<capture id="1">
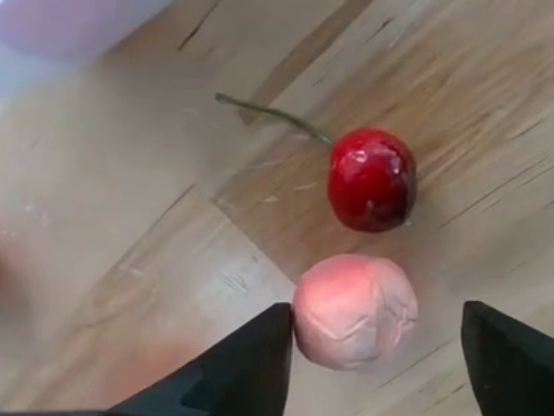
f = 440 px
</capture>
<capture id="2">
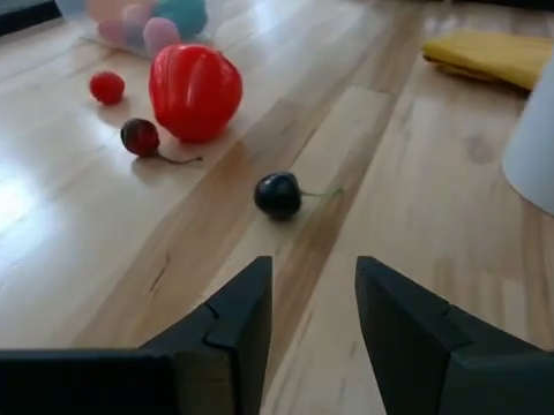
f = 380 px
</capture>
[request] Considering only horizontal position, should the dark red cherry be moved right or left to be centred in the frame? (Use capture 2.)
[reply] right
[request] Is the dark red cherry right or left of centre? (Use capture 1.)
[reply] right
